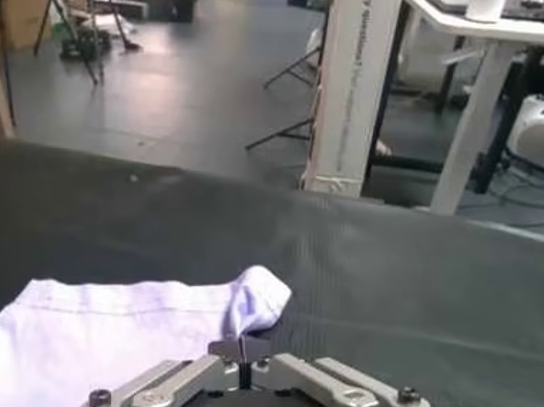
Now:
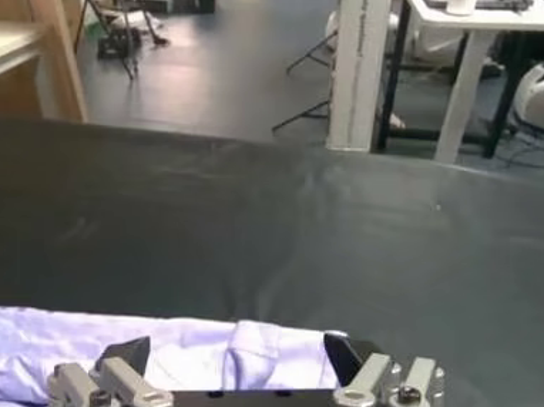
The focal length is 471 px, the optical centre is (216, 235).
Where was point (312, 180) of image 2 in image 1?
[310, 258]
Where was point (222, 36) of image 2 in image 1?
[199, 46]
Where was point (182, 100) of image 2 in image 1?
[150, 110]
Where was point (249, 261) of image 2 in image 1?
out of view
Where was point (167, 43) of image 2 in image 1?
[138, 49]
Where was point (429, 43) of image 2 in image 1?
[417, 65]
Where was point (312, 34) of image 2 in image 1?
[292, 51]
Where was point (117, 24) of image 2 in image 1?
[86, 26]
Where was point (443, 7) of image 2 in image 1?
[461, 13]
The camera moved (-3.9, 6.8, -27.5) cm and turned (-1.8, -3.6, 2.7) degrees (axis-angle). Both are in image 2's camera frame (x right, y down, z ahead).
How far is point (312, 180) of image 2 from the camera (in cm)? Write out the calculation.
In image 1: (310, 258)
Lens distortion: small
Corrected for the turn = (310, 258) rotated by (1.8, 3.6, -2.7) degrees = (342, 238)
Disparity in y = 238 - 180 = 58 px
Pixels from centre = 238 - 235 = 3 px
Depth = (focal length × move down - pixels from centre × move ahead) / disparity = (471 × 6.8 - 3 × (-27.5)) / 58 = (3202.8 - (-82.5)) / 58 = 3285.3 / 58 = 56.6 cm
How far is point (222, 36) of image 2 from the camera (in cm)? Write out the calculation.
In image 1: (199, 46)
Lens distortion: small
Corrected for the turn = (199, 46) rotated by (1.8, 3.6, -2.7) degrees = (219, 29)
Disparity in y = 29 - 36 = -7 px, too small to triangulate
Depth by eye ≈ 397.4 cm
